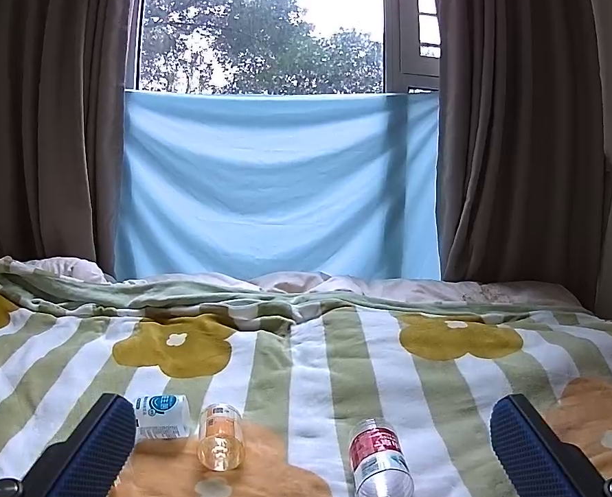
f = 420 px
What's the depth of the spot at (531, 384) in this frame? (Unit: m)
0.589 m
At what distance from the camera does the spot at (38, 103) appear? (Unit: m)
1.074 m
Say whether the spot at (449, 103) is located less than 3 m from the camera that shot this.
Yes
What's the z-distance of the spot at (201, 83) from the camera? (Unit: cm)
132.5 cm
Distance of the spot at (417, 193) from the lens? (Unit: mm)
1372 mm
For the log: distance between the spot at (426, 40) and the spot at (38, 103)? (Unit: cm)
128.6 cm
